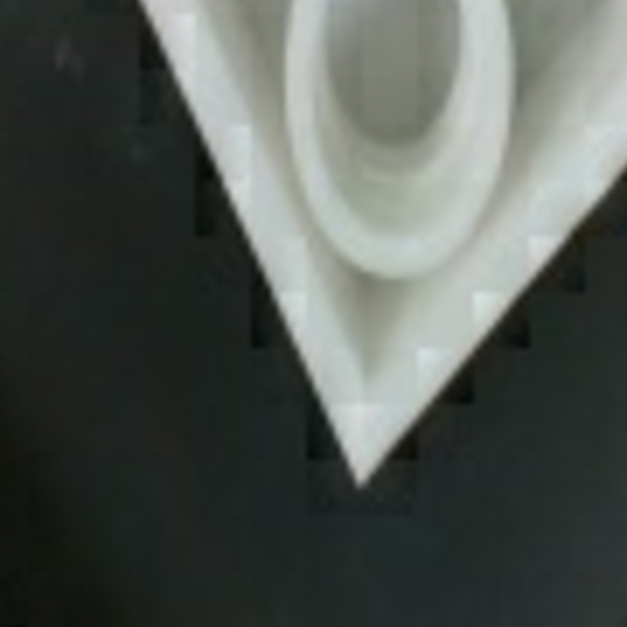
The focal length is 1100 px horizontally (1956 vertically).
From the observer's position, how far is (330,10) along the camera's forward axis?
181 mm

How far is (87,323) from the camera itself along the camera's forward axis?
0.192m

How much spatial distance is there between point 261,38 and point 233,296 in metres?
0.026

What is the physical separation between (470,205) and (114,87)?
0.063 m

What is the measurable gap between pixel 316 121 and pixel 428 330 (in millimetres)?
24

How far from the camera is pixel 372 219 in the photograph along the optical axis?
162mm

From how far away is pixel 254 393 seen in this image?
19.4cm

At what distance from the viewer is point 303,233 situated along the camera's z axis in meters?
0.157

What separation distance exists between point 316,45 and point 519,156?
35 millimetres

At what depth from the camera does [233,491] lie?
0.649ft

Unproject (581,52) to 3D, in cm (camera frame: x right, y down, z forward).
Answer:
(4.4, -2.4, 17.6)

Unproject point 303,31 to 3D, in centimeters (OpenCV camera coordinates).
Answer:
(-0.1, -2.3, 15.5)

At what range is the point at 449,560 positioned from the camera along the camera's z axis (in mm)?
200

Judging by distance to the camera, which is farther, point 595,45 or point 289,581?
point 289,581

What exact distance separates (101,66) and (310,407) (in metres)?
0.049

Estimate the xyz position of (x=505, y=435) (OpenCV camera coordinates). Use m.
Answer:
(0.034, 0.012, 0.196)

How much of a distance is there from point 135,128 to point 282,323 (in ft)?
0.102

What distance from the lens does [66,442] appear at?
197mm

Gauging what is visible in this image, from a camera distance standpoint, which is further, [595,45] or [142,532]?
[142,532]

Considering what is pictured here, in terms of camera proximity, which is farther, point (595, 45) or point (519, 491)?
point (519, 491)

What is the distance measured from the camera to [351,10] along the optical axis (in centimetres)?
18.1
